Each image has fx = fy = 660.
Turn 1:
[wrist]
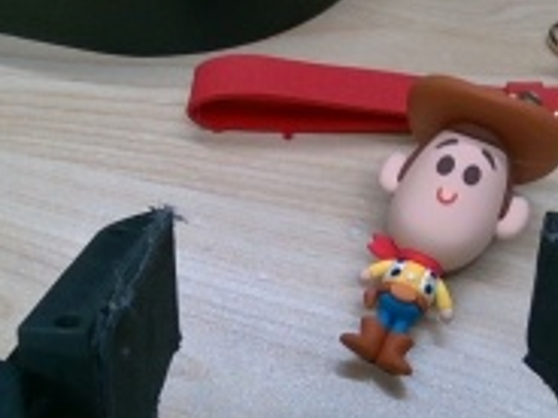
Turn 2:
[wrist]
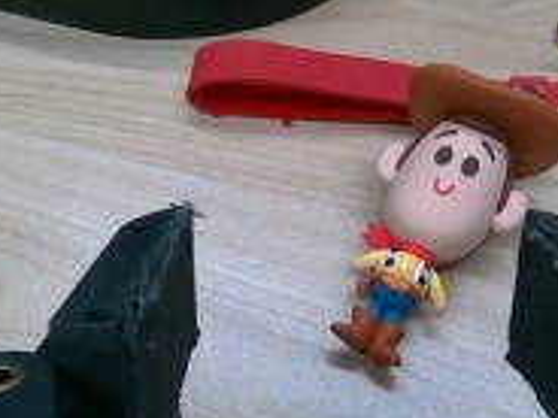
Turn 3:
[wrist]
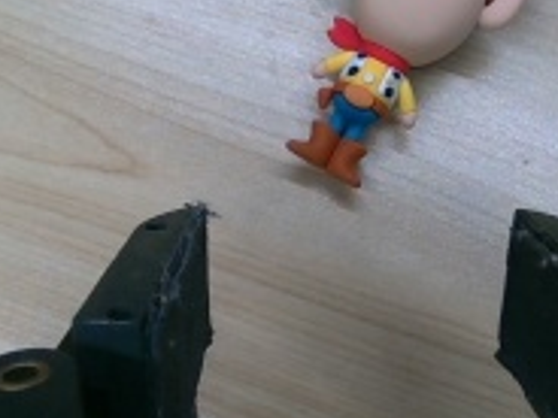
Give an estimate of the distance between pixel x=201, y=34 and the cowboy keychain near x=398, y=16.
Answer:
roughly 4.5 cm
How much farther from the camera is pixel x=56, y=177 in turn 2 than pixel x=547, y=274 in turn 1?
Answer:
8.5 cm
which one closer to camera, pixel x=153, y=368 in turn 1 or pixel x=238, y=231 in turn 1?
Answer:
pixel x=153, y=368 in turn 1
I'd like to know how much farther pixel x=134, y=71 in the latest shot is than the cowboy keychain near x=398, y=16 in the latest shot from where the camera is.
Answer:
roughly 2.2 cm
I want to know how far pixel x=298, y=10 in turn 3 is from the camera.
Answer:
roughly 14.4 cm
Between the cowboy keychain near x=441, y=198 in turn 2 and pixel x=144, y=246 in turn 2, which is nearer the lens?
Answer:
pixel x=144, y=246 in turn 2
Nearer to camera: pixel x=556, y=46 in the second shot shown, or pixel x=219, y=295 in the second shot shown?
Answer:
pixel x=219, y=295 in the second shot shown
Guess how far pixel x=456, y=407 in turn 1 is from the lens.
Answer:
roughly 13.6 cm
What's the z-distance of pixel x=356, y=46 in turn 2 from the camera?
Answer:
roughly 20.9 cm
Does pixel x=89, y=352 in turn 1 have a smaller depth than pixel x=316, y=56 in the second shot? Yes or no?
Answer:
yes
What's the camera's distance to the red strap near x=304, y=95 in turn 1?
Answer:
roughly 18.1 cm
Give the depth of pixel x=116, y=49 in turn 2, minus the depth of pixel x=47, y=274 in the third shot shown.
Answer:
7.5 cm
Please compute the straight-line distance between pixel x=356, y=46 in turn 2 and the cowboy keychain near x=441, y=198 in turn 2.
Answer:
roughly 8.3 cm
